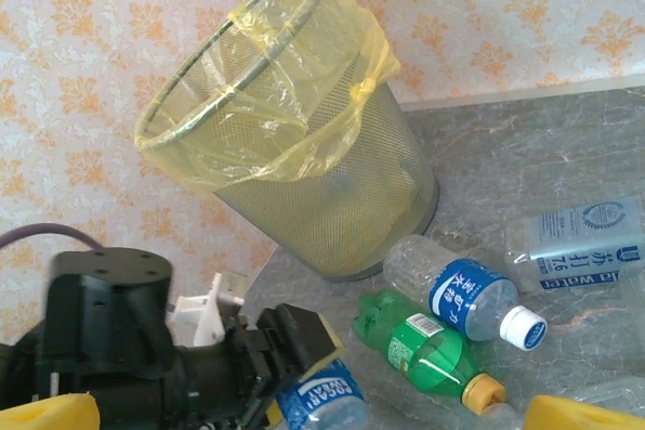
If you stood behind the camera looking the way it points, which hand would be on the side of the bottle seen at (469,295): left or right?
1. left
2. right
2
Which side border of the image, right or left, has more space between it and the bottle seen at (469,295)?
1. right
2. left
2
